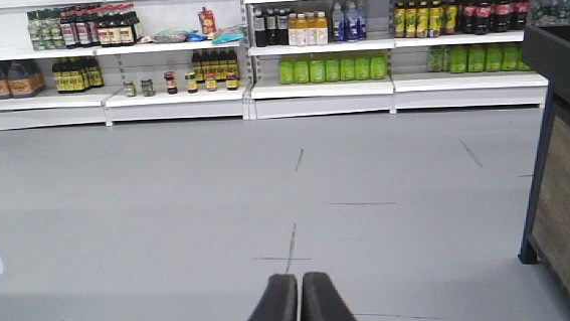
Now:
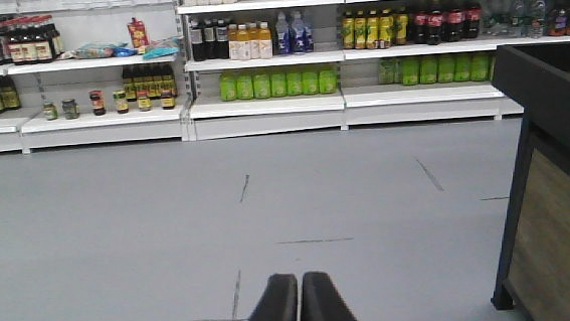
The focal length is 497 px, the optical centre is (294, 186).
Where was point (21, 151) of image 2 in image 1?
[105, 123]
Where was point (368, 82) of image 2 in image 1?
[417, 69]
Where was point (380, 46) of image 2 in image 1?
[429, 35]
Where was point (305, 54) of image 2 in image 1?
[358, 42]
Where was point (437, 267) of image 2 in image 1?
[470, 227]
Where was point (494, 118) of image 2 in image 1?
[538, 106]
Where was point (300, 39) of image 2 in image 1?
[353, 28]
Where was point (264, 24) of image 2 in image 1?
[322, 13]
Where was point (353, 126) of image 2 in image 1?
[401, 110]
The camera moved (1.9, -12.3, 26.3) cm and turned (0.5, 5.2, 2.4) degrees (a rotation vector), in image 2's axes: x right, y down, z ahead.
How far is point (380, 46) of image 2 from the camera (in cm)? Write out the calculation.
Same point in image 1: (429, 35)
Lens distortion: small
With the camera's turn undone = (429, 35) rotated by (-0.5, -5.2, -2.4) degrees = (375, 38)
Shift in y = 38 - 46 = -8 px, too small to triangulate
Depth ≈ 286.8 cm
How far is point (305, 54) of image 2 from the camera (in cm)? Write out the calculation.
Same point in image 1: (358, 42)
Lens distortion: small
With the camera's turn undone = (358, 42) rotated by (-0.5, -5.2, -2.4) degrees = (307, 46)
Shift in y = 46 - 54 = -8 px, too small to triangulate
Depth ≈ 287.6 cm
